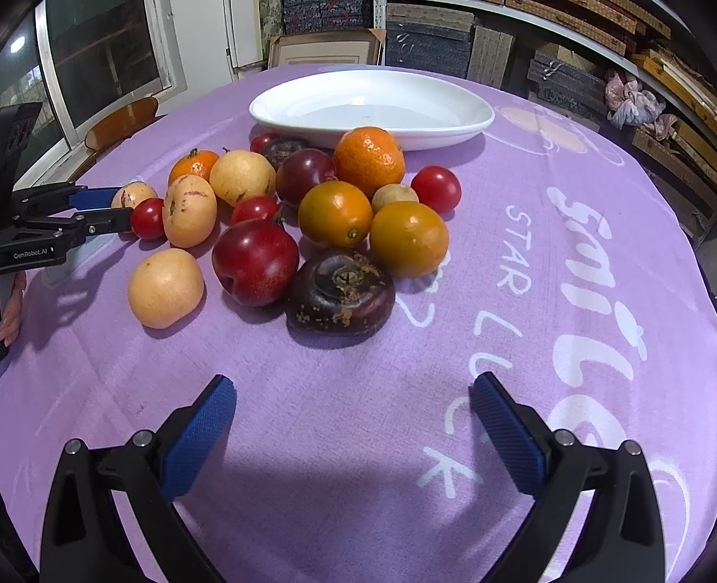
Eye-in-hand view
<question>For this photo, is the point at (397, 150) or the point at (527, 178) closer to the camera?
1. the point at (397, 150) 2. the point at (527, 178)</question>
<answer>1</answer>
<question>If you measured from the camera, how much farther would the point at (220, 81) be than the point at (137, 362)?
1. 0.470 meters 2. 0.666 meters 3. 0.332 meters 4. 0.943 meters</question>
<answer>4</answer>
<question>For this photo, is the point at (409, 113) or the point at (274, 66) closer to the camera?
1. the point at (274, 66) 2. the point at (409, 113)</question>
<answer>2</answer>
<question>The point at (409, 113) to the point at (274, 66), how far?
1. 3.945 meters 2. 0.878 meters 3. 2.391 meters 4. 1.449 meters</question>
<answer>4</answer>
<question>the camera and the point at (440, 391) more than 0.2 meters apart?
1. No 2. Yes</question>
<answer>1</answer>
